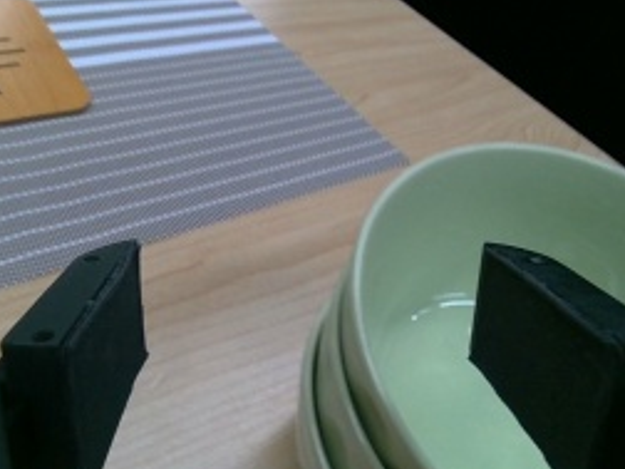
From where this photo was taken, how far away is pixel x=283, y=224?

284 mm

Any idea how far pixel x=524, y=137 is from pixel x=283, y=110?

185 mm

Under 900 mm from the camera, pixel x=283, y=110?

Yes

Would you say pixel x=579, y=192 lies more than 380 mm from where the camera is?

No

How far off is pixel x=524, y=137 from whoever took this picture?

415 mm

